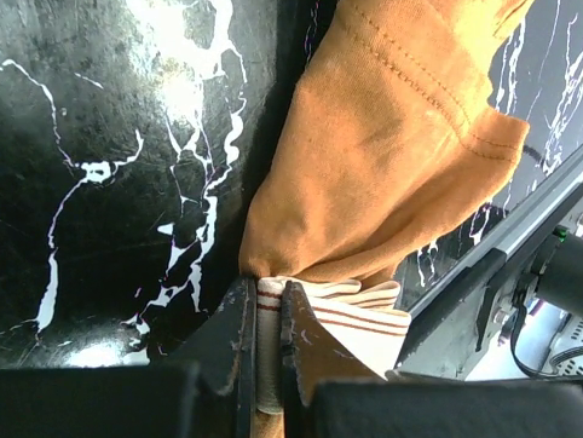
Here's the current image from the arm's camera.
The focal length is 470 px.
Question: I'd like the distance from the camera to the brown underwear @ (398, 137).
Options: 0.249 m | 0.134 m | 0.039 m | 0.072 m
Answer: 0.134 m

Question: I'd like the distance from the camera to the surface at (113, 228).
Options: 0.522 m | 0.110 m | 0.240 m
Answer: 0.110 m

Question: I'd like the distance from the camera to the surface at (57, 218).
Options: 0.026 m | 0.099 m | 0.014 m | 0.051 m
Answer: 0.099 m

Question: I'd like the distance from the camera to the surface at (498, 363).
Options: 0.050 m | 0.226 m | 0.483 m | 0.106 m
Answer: 0.483 m

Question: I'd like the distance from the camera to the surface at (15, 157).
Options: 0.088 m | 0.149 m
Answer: 0.088 m

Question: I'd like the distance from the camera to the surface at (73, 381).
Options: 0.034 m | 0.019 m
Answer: 0.034 m

